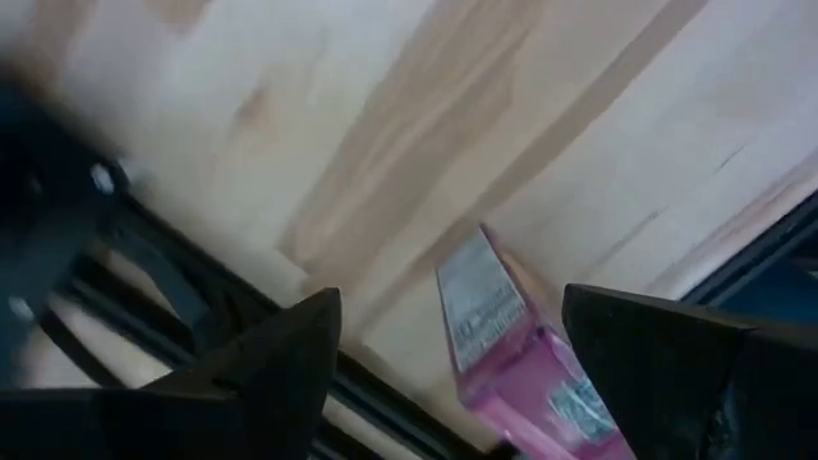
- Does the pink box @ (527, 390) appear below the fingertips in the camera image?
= yes
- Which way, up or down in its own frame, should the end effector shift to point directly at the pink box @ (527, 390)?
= down
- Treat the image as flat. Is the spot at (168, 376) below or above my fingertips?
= below
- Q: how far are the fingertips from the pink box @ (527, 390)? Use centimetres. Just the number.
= 5.8
